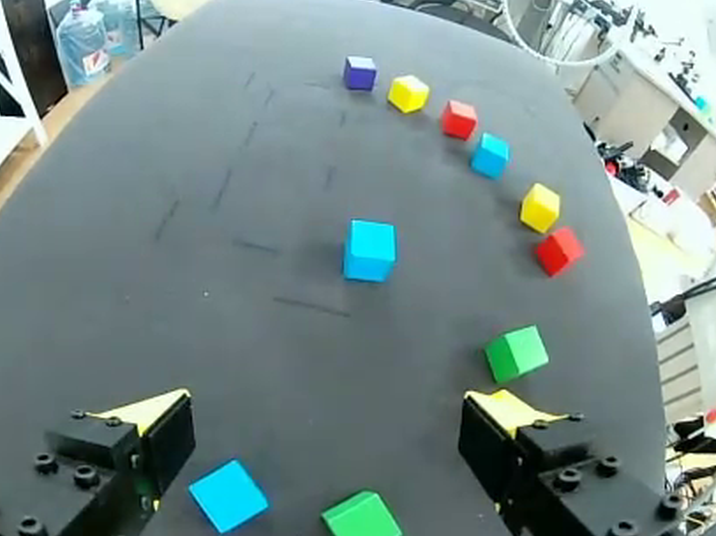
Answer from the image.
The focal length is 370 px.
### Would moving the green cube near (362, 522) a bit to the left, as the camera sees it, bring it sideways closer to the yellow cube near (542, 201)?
No.

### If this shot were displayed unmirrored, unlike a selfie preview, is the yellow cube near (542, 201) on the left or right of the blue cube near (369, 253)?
Right.

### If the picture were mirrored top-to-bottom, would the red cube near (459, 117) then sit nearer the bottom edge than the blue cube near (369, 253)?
Yes.

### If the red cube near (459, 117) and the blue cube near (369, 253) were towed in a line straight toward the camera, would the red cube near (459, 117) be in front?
No.

